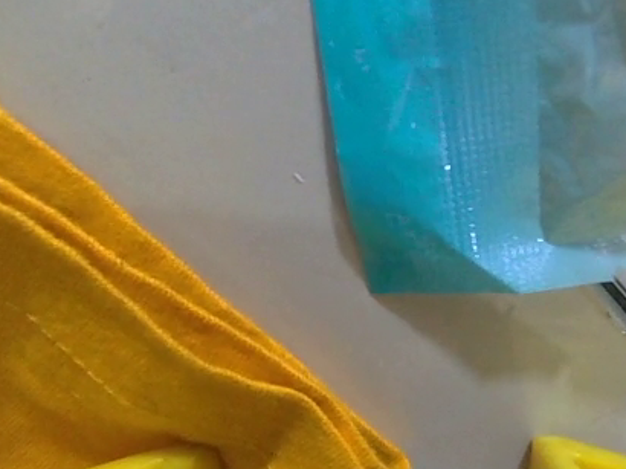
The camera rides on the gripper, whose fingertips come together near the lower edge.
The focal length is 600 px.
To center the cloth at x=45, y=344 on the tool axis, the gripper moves 3.9 cm to the left and 2.9 cm up.
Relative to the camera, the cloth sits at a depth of 7.3 cm.
